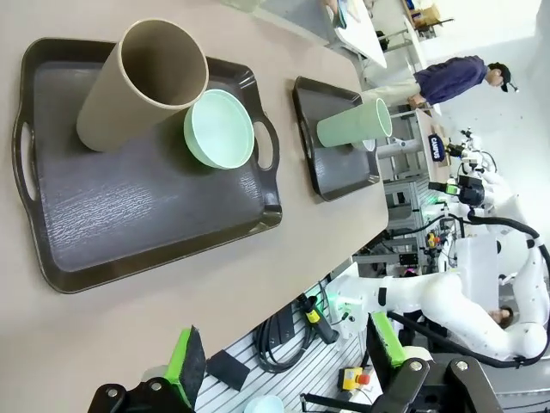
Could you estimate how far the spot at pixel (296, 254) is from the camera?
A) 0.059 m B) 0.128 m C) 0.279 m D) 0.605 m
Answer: D)
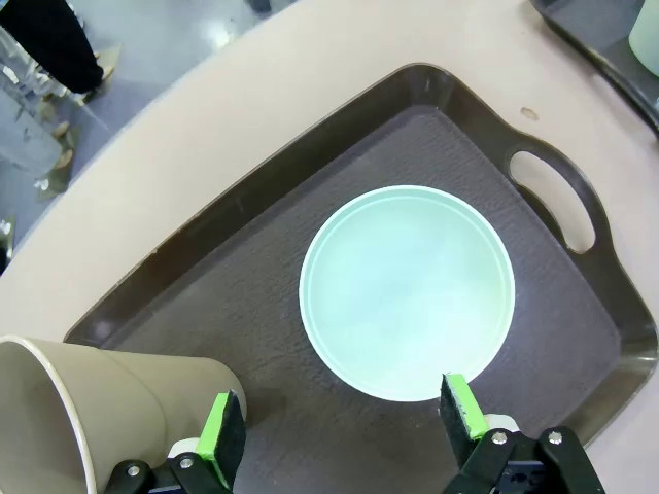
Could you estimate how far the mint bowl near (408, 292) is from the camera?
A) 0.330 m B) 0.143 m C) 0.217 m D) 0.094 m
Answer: C)
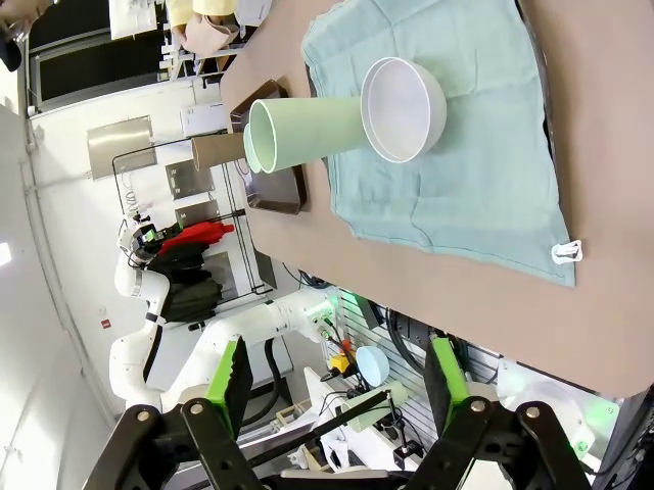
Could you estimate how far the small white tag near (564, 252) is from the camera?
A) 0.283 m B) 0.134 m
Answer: A)
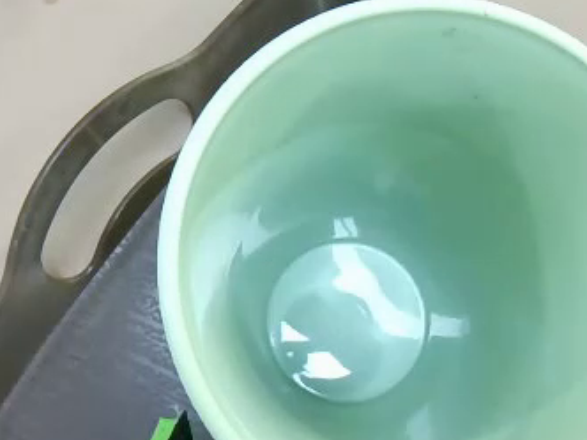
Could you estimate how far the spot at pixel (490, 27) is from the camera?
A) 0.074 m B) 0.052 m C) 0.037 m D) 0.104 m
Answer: D)
